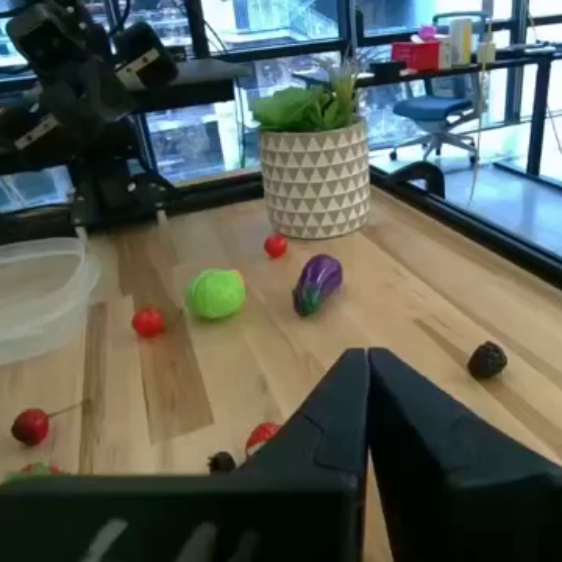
Which one is less far from the gripper tips: the small dark berry located at 489,359 or the purple eggplant?
the small dark berry
